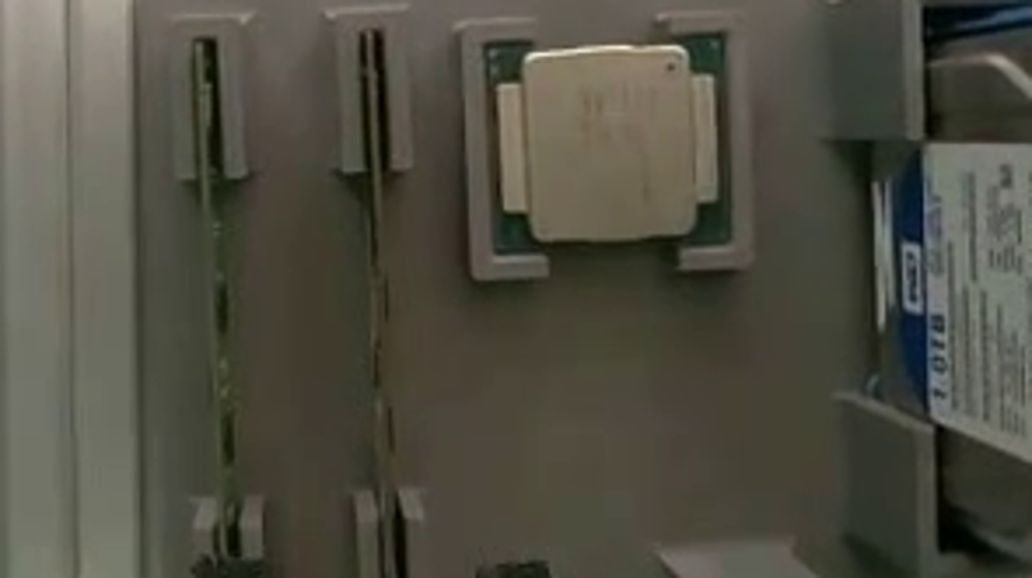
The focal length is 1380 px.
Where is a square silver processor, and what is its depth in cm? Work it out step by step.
Position in the image: (610, 155)
Edges: (502, 147), (716, 140)
Size in the image = √((716 − 502)² + (147 − 140)²) = 214 px
True size ≈ 4.8 cm
Distance from the camera = focal length × true size / size in the image = 1380 × 4.8 / 214 = 31.0 cm
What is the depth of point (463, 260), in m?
0.320
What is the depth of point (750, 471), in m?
0.325
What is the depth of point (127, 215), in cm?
32.7
